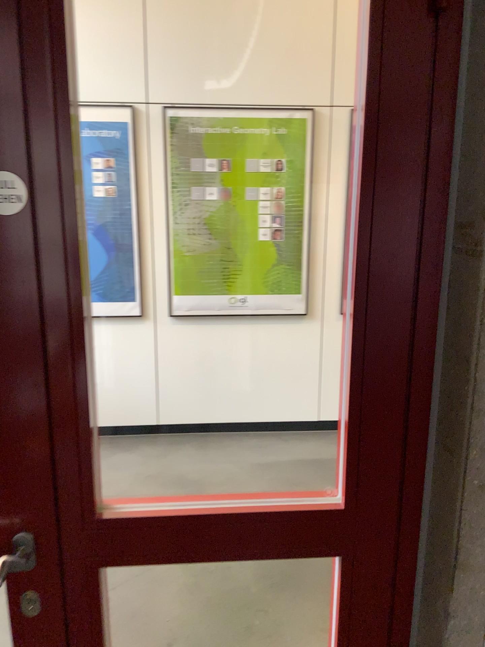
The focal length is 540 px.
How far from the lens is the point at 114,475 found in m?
3.15

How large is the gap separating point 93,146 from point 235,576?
2.53 m

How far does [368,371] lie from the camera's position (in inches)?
33.1

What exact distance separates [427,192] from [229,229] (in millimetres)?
2695

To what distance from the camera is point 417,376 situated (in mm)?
848

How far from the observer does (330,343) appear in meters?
3.73

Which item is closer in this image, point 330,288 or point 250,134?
point 250,134

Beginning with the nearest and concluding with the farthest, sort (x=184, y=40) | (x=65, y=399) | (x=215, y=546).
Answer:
(x=65, y=399) → (x=215, y=546) → (x=184, y=40)

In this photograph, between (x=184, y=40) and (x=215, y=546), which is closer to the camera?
(x=215, y=546)

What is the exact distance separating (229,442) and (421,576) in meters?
2.74

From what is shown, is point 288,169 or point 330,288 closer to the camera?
point 288,169

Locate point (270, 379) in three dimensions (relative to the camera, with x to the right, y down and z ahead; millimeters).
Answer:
(199, 432, 3707)

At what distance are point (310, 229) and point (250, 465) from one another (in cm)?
154

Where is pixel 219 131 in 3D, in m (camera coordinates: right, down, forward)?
(-0.13, -1.14, 3.31)

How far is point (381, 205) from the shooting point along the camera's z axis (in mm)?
794

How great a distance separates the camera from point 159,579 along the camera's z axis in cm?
227

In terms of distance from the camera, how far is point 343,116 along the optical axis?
3344 millimetres

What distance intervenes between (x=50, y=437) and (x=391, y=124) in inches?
27.3

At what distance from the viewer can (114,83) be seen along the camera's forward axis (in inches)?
128

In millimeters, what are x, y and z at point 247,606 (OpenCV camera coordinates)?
(24, 1157, 2145)

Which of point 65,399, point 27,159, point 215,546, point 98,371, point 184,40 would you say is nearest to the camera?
point 27,159

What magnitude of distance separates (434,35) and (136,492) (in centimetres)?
263

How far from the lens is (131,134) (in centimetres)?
326
